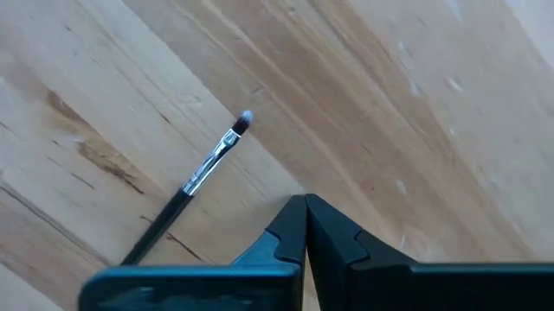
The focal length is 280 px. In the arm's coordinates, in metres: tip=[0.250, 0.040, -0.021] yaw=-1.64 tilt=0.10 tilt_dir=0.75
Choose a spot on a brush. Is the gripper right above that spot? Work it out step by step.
Brush: at (209, 167)
Where the gripper would land: (309, 200)
Gap right in the image: about -0.039 m
Gap up in the image: about 0.013 m
Image right, in the arm's axes = (cos(yaw), sin(yaw)) = (cos(-1.64), sin(-1.64)) = (-0.069, -0.998)
Image up, in the arm's axes = (-sin(yaw), cos(yaw)) = (0.998, -0.069)
Move = gap right * image right + gap up * image up = -0.039 * (-0.069, -0.998) + 0.013 * (0.998, -0.069) = (0.016, 0.038) m
New position = tip + move = (0.250, 0.040) + (0.016, 0.038) = (0.266, 0.078) m
Distance to move = sqrt(0.016^2 + 0.038^2) = 0.041 m
Lined up (within 0.02 m)? 0.041 >= 0.02, so no
